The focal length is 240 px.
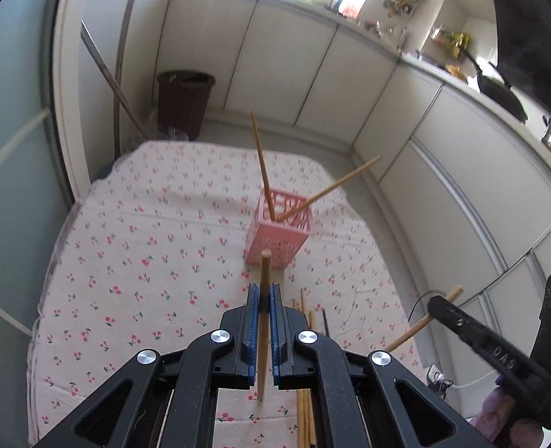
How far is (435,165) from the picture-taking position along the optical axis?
789mm

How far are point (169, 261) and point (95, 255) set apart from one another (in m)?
0.122

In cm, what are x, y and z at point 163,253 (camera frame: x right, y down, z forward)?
(-16.9, 4.3, 32.4)

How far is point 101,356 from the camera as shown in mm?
193

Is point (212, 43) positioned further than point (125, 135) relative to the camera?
Yes

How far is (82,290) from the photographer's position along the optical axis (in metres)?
0.233

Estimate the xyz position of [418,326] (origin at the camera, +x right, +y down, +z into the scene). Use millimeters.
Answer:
(124, 86, 160)

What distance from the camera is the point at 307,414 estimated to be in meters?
0.229

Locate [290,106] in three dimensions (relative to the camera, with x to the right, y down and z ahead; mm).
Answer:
(89, -641, 1170)

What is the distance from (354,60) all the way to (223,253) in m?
1.200

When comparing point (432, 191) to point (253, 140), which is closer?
point (432, 191)

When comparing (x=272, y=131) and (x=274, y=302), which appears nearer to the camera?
(x=274, y=302)

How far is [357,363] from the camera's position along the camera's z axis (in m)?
0.065

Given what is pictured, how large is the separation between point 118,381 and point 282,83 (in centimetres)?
127.5

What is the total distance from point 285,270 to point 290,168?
11.64 inches

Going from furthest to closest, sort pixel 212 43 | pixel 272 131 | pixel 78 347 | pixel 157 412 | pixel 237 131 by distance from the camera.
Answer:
pixel 272 131, pixel 237 131, pixel 212 43, pixel 78 347, pixel 157 412

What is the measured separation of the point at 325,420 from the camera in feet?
0.129

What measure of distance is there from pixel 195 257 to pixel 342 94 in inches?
47.49

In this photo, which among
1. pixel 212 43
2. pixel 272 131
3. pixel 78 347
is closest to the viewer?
pixel 78 347

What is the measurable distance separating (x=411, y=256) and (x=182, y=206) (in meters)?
0.935

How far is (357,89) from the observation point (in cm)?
110.3

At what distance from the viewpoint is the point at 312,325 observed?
32.7cm

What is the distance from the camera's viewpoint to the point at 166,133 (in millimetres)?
858
